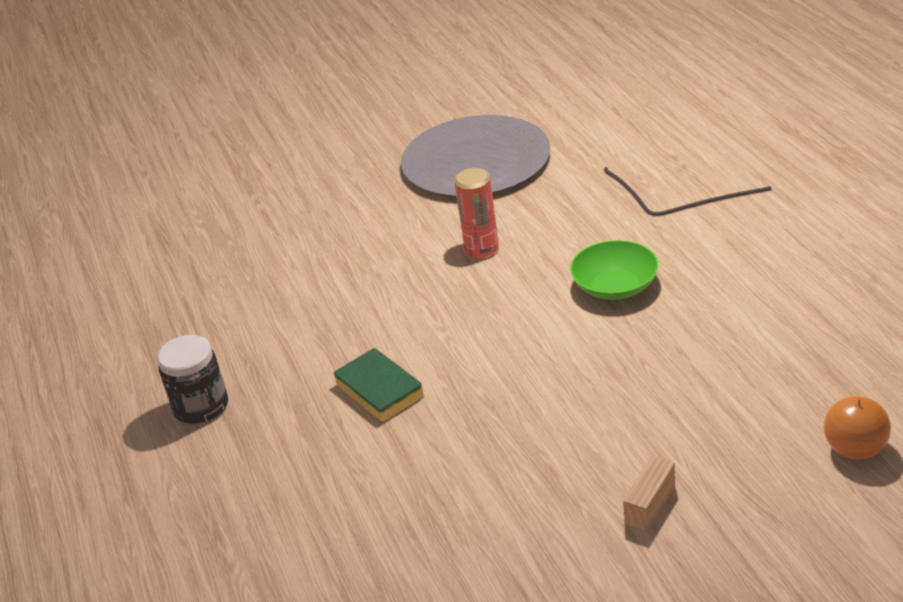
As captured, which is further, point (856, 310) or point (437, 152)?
point (437, 152)

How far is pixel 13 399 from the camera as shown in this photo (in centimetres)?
190.2

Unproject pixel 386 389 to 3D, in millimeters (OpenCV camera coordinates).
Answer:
(-87, 118, 1779)

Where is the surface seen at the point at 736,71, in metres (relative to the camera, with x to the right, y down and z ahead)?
(0.503, -0.405, 2.373)

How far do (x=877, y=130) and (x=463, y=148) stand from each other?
67.7 centimetres

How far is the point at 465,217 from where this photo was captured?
198.2 cm

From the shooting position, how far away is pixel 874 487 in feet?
5.147

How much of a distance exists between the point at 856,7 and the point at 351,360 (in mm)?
1263

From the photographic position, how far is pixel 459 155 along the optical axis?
2.261 meters

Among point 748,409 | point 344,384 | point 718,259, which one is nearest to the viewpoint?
point 748,409

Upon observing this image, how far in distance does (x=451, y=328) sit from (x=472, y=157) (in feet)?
1.469

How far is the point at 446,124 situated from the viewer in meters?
2.323

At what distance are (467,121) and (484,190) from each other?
0.401m

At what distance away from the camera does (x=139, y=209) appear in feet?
7.423

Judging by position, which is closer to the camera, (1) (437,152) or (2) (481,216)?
(2) (481,216)

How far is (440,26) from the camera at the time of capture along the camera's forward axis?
2.661 meters

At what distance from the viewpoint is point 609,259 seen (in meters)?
1.961
